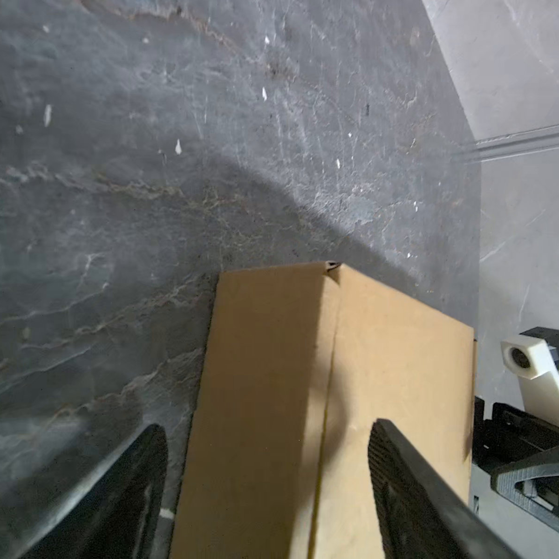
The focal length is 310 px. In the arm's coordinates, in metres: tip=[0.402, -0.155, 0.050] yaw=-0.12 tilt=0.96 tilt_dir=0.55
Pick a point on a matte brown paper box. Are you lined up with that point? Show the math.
Matte brown paper box: pixel (318, 371)
Spot straight below the gripper: (267, 446)
Gap right in the picture ≈ 0.010 m
Gap up in the picture ≈ 0.021 m
Picture right, in the arm's axes = (cos(yaw), sin(yaw)) = (cos(-0.12), sin(-0.12)) = (0.993, -0.120)
Picture up, in the arm's axes = (-sin(yaw), cos(yaw)) = (0.120, 0.993)
Move = gap right × picture right + gap up × picture up = 0.010 × (0.993, -0.120) + 0.021 × (0.120, 0.993) = (0.012, 0.020) m
New position = tip + move = (0.402, -0.155) + (0.012, 0.020) = (0.414, -0.135) m
Length of the move = √(0.012² + 0.020²) = 0.023 m
Lined up (within 0.02 m)? 0.023 ≥ 0.02, so no
